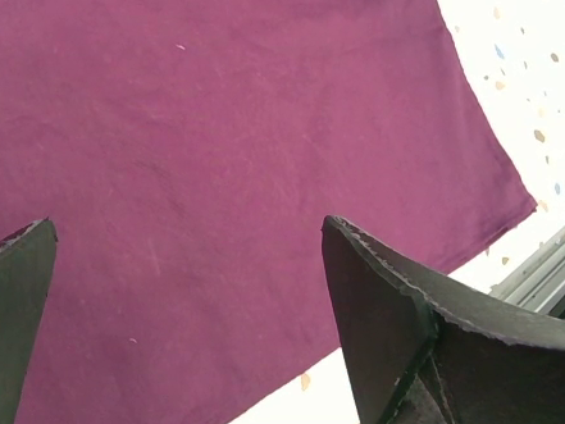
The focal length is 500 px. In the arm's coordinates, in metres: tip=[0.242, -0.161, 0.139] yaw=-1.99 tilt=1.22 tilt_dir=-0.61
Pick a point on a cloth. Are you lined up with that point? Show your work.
Cloth: at (171, 42)
Where the gripper would land if it went straight down: (80, 262)
Gap right in the picture ≈ 0.045 m
Gap up in the picture ≈ 0.139 m
Picture right, in the arm's axes = (cos(yaw), sin(yaw)) = (cos(-1.99), sin(-1.99)) = (-0.407, -0.913)
Picture up, in the arm's axes = (-sin(yaw), cos(yaw)) = (0.913, -0.407)
Move = gap right × picture right + gap up × picture up = 0.045 × (-0.407, -0.913) + 0.139 × (0.913, -0.407) = (0.109, -0.098) m
New position = tip + move = (0.242, -0.161) + (0.109, -0.098) = (0.351, -0.259) m
Length of the move = √(0.109² + (-0.098)²) = 0.147 m
Lined up (within 0.02 m)? 0.147 ≥ 0.02, so no
